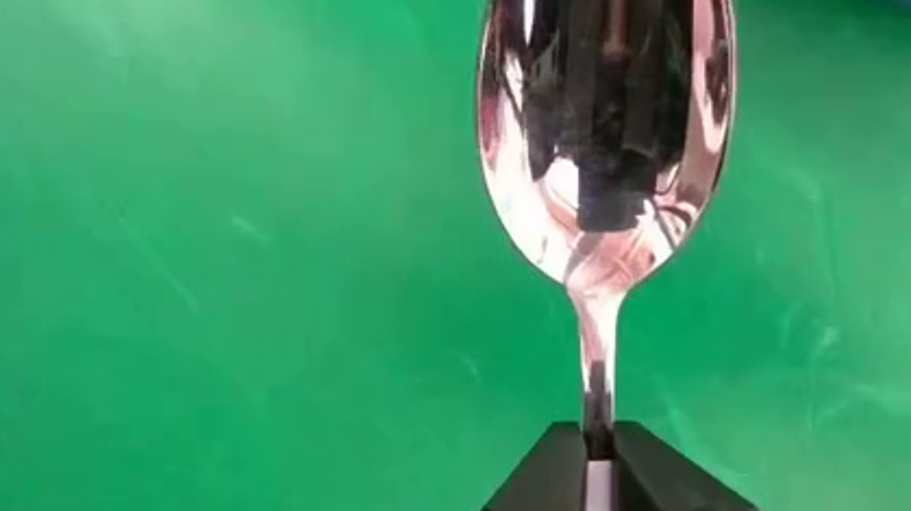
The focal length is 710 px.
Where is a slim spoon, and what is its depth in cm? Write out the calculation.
Location: (605, 59)
Opposite edges: (496, 206), (705, 206)
Span in pixels = 705 - 496 = 209 px
Actual span ≈ 3.0 cm
Distance from the camera = focal length × actual span / span in pixels = 710 × 3.0 / 209 = 10.2 cm
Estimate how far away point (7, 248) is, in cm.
18.4
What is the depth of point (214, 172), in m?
0.172
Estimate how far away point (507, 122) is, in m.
0.100
